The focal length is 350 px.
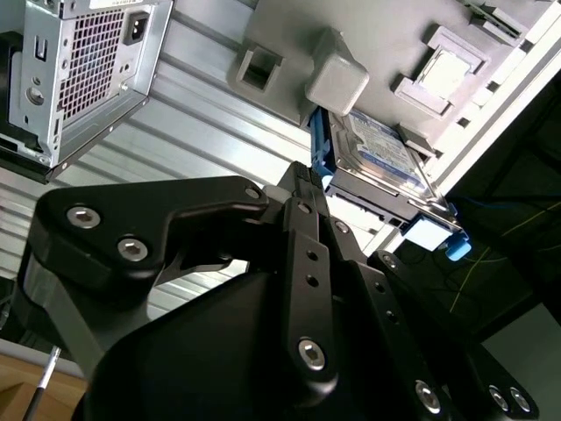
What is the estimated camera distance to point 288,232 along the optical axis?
103 millimetres

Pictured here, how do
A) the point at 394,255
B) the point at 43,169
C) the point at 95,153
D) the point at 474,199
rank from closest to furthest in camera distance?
the point at 394,255 < the point at 43,169 < the point at 95,153 < the point at 474,199

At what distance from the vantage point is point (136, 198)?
3.41 inches

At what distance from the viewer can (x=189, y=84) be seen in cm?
34.4

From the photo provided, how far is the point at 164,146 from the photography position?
384 millimetres

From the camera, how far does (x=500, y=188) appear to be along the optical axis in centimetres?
126.1

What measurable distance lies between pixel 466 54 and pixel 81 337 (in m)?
0.346

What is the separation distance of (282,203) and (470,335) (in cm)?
7.4

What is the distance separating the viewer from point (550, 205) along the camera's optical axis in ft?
4.296

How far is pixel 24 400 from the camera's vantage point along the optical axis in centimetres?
89.2

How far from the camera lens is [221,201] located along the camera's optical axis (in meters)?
0.103

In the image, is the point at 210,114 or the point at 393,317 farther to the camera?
the point at 210,114

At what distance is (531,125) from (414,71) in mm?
1092

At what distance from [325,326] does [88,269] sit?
49 mm

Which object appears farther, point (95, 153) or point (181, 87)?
point (95, 153)

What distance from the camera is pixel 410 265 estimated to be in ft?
4.986

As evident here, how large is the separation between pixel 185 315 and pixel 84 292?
0.86 inches

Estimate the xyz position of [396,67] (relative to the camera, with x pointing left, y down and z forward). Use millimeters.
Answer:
(-108, -130, 316)

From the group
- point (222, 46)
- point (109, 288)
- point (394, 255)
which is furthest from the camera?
point (222, 46)

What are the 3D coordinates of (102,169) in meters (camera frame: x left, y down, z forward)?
(0.209, -0.046, 0.406)

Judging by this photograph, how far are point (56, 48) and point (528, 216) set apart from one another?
1.600 m

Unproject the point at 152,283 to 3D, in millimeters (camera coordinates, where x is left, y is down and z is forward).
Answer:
(27, 16, 74)

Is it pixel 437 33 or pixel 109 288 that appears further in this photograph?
pixel 437 33
